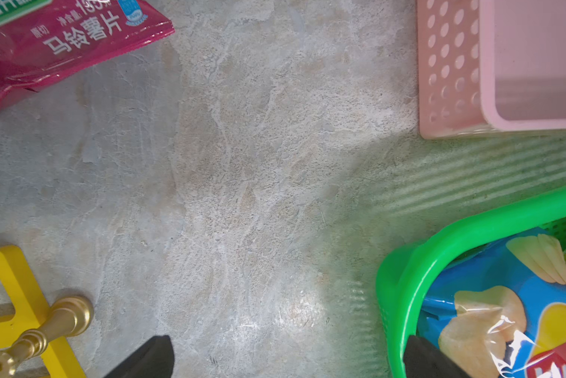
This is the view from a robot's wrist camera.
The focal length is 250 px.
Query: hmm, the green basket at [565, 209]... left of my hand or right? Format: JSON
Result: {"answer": "right"}
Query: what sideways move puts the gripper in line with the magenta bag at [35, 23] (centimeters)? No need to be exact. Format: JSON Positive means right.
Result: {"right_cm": -15}
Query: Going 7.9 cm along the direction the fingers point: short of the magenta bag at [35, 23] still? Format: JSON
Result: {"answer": true}
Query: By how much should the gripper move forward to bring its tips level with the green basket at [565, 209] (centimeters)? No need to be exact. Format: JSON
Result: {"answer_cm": 7}
